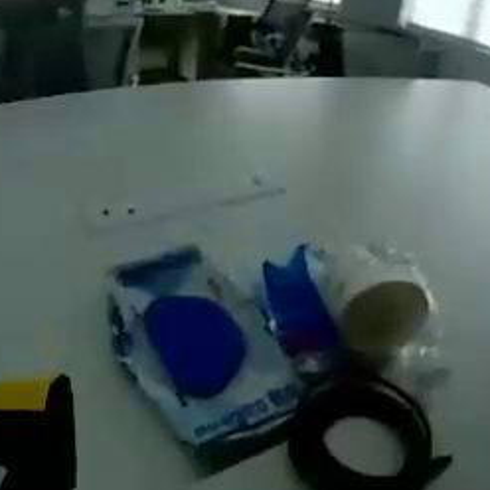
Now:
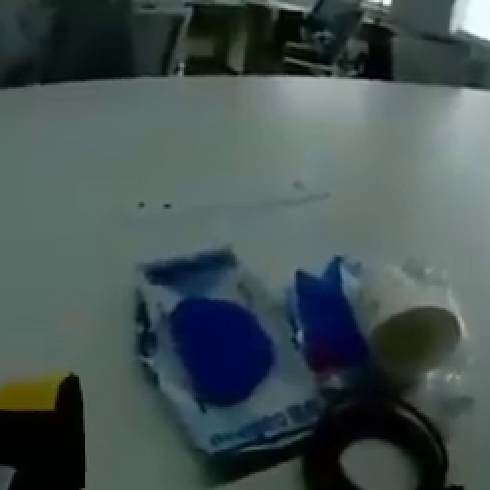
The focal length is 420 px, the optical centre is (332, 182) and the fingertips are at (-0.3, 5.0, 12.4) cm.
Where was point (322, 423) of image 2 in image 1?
[301, 406]
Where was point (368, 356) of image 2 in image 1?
[339, 336]
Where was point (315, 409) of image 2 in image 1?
[294, 393]
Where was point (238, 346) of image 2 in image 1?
[212, 339]
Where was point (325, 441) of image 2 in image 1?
[306, 423]
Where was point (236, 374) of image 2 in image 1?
[212, 366]
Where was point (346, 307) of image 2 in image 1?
[315, 292]
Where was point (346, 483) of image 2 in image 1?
[333, 462]
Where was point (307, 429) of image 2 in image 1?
[287, 413]
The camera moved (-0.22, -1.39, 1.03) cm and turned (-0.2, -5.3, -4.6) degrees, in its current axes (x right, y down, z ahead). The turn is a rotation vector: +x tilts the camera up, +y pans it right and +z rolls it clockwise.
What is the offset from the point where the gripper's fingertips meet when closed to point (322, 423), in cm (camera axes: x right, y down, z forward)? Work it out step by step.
Match in image 1: (301, 406)
Lens distortion: too large to triangulate
Depth ≈ 27.9 cm
Right of the camera ≈ -0.7 cm
Down from the camera ≈ 18.2 cm
From the fingertips = (right, down, depth) - fingertips = (-0.7, 18.2, 27.9) - (-0.3, 5.0, 12.4) = (-0.4, 13.2, 15.5) cm
Between the fingers? no
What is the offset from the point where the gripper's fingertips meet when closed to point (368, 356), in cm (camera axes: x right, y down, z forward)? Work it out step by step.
Match in image 1: (339, 336)
Lens distortion: too large to triangulate
Depth ≈ 33.6 cm
Right of the camera ≈ 3.1 cm
Down from the camera ≈ 14.9 cm
From the fingertips = (right, down, depth) - fingertips = (3.1, 14.9, 33.6) - (-0.3, 5.0, 12.4) = (3.4, 9.9, 21.2) cm
Between the fingers? no
